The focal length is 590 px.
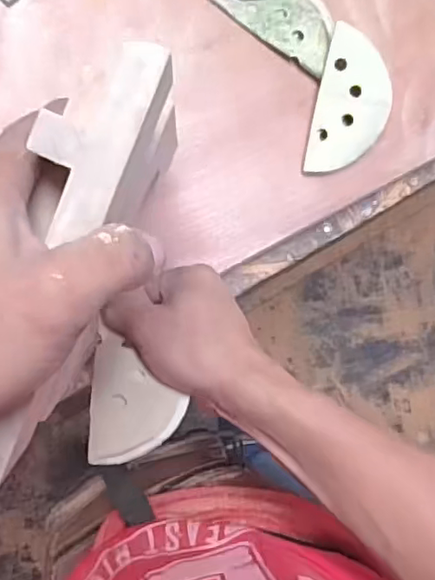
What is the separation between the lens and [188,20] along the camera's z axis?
1.675ft

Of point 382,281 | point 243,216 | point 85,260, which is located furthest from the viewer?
point 382,281

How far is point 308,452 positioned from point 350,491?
0.03 metres

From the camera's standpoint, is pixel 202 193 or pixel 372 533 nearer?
pixel 372 533

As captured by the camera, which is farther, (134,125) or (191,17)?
(191,17)

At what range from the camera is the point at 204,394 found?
0.35m

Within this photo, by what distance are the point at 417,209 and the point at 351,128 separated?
93.2 cm

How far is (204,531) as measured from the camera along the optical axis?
396 mm

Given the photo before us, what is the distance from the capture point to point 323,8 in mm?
519

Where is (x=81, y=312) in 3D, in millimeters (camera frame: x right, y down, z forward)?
(-44, 8, 191)

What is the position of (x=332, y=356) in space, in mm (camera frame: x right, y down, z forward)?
(267, 155, 1346)

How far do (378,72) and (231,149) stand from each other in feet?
0.45

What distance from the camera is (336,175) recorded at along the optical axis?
498 millimetres

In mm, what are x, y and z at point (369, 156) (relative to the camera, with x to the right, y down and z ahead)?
(130, -113, 504)

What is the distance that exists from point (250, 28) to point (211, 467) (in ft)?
1.28

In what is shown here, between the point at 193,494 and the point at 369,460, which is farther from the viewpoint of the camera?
the point at 193,494

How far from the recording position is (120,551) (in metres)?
0.40

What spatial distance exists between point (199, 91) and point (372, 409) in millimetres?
1008

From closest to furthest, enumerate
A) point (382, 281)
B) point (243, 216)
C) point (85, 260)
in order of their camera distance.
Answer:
point (85, 260)
point (243, 216)
point (382, 281)

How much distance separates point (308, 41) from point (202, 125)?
4.53 inches

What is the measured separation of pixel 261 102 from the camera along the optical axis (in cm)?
50.2

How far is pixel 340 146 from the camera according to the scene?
492 millimetres

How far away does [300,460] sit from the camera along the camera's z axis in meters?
0.34
